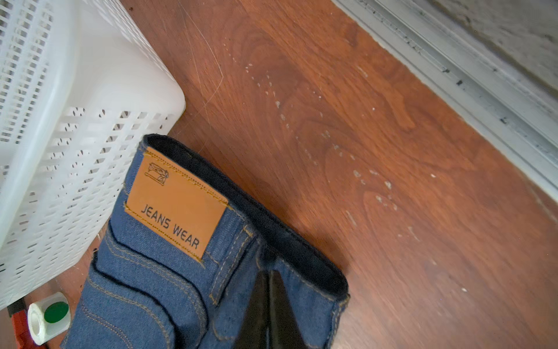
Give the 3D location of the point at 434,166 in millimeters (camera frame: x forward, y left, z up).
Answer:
(117, -100, 2)

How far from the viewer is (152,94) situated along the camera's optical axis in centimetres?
14.2

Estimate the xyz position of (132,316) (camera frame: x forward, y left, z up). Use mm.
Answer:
(150, 105, -105)

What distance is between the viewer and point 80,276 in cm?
27.6

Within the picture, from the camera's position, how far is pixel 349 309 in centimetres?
13.7

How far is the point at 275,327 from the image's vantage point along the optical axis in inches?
2.43

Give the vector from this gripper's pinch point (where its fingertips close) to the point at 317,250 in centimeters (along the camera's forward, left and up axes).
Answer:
(4.9, -3.7, -0.4)

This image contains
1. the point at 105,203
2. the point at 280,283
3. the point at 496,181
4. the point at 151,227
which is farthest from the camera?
the point at 105,203

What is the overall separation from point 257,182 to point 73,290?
337 millimetres

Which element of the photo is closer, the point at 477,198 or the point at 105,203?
the point at 477,198

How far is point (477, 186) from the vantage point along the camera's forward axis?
110mm

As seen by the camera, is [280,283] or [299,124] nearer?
[280,283]

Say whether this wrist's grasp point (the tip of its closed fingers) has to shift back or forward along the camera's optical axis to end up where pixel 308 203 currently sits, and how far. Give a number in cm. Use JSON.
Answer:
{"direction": "forward", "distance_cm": 5.2}

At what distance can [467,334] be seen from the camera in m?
0.113

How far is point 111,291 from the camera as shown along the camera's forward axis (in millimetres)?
153

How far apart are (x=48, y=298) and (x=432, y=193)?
478 millimetres

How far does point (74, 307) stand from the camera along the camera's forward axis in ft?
0.934

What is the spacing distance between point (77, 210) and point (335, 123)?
0.228 meters

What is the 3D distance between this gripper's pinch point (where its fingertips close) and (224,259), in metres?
0.049

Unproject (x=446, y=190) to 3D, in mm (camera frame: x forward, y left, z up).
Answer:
(115, -105, -11)

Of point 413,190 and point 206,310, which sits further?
point 206,310

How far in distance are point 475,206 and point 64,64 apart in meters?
0.210

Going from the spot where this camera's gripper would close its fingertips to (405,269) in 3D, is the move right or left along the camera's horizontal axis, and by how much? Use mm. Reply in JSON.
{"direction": "right", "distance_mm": 88}

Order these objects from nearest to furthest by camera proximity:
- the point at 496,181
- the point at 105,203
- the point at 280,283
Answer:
1. the point at 280,283
2. the point at 496,181
3. the point at 105,203

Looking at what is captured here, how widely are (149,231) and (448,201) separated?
19.5 centimetres

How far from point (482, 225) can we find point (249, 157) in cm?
15.3

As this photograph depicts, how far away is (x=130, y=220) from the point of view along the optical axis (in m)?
0.142
